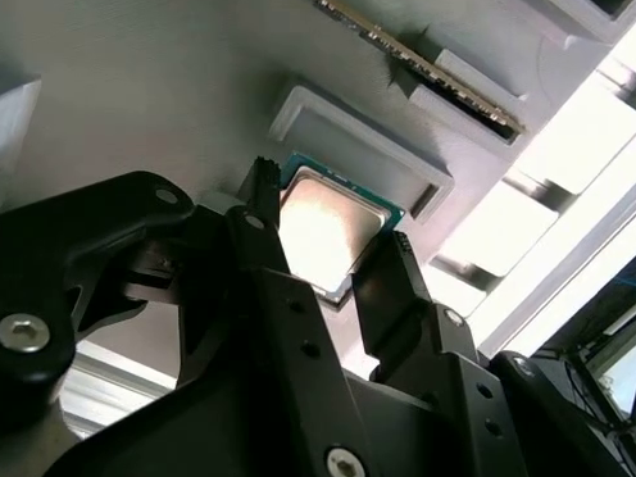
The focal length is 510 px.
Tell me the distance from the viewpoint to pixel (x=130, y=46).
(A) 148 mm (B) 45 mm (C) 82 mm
(A) 148 mm
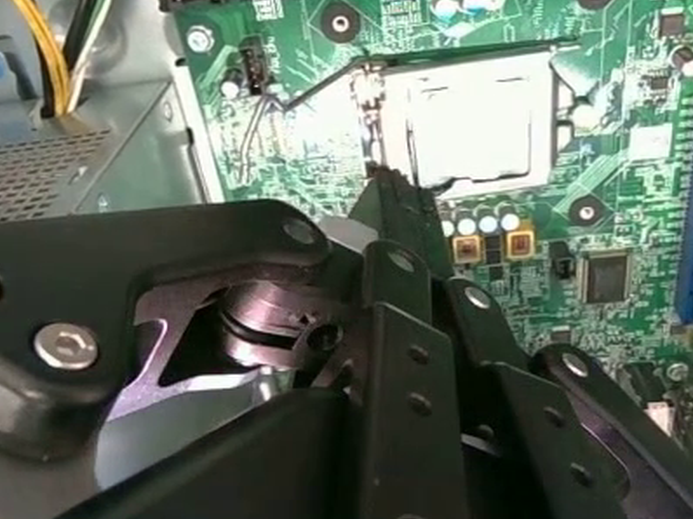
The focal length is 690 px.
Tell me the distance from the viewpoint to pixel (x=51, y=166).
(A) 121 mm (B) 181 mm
(B) 181 mm
